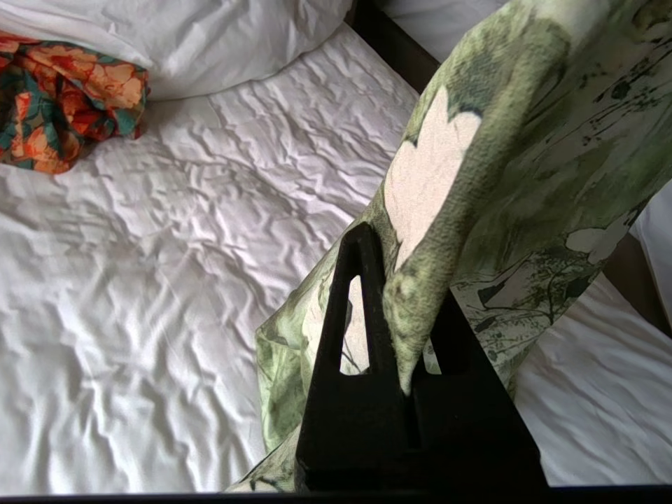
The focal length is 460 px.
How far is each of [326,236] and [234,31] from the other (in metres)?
0.452

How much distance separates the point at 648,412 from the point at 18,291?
0.885m

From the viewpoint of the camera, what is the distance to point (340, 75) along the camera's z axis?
1023 millimetres

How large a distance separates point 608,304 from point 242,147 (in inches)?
27.33

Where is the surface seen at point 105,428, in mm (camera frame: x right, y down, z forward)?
(-263, 202, 507)

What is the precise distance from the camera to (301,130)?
2.899 feet

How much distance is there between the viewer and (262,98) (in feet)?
3.045

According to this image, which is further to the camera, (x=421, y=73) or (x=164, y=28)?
(x=421, y=73)

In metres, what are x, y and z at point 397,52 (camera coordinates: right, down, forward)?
(0.254, -0.834, 1.883)

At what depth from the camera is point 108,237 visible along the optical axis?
665mm

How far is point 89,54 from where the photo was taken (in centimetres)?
75.6

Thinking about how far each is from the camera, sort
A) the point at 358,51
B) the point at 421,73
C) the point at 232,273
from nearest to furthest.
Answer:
1. the point at 232,273
2. the point at 358,51
3. the point at 421,73

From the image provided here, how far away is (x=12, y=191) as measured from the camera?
68.1cm

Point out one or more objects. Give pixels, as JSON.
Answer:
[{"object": "fabric", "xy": [555, 139]}]

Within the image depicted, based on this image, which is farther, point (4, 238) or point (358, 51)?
point (358, 51)

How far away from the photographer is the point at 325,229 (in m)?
0.744

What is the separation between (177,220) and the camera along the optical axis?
708mm

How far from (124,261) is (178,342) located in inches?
6.09
